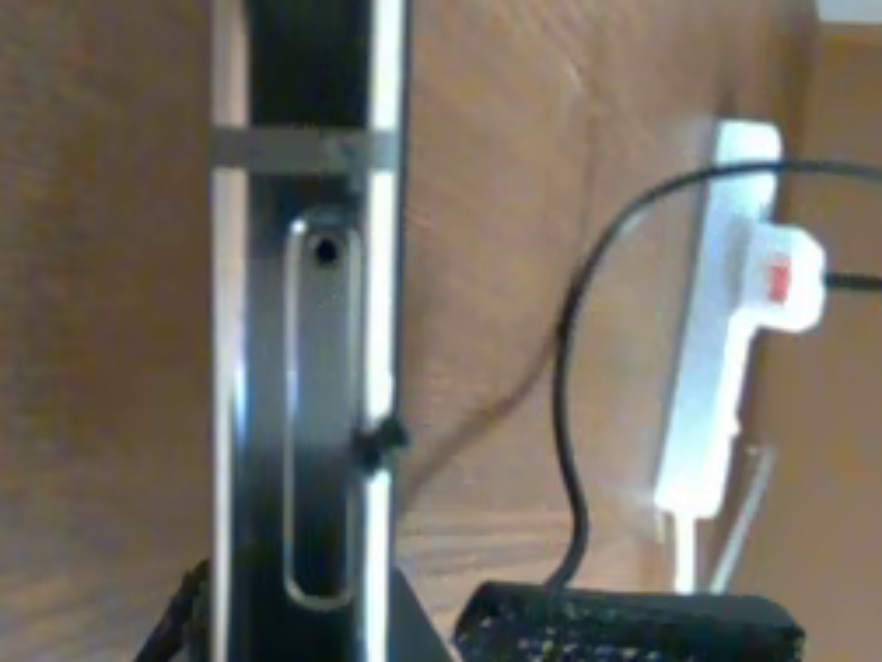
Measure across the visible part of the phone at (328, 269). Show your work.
True size ≈ 1.1 cm
Edges: (213, 269), (395, 270)
Apparent size = √((395 − 213)² + (270 − 269)²) = 182 px
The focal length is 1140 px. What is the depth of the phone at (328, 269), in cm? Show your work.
Depth = focal length × true size / apparent size = 1140 × 1.1 / 182 = 6.9 cm
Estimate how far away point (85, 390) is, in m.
0.167
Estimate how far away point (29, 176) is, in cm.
15.1
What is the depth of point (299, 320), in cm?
6.6
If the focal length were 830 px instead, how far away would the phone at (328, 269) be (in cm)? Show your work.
Depth = focal length × true size / apparent size = 830 × 1.1 / 182 = 5.0 cm
